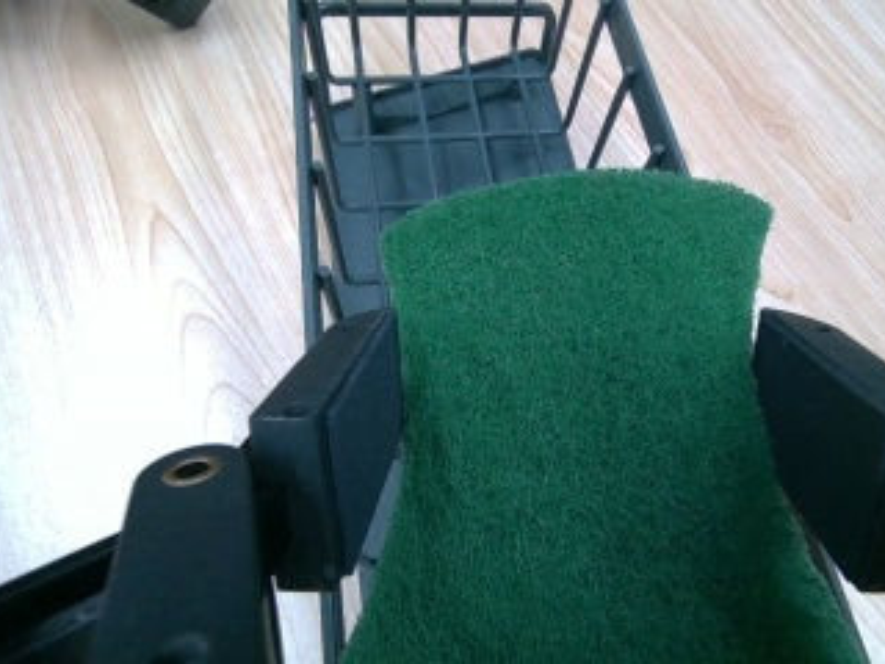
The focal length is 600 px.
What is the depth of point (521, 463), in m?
0.09
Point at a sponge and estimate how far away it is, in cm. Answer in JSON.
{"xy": [595, 543], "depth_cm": 8.3}
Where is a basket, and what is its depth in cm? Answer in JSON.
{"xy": [504, 98], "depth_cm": 23.3}
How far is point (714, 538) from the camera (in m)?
0.08
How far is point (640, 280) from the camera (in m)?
0.10
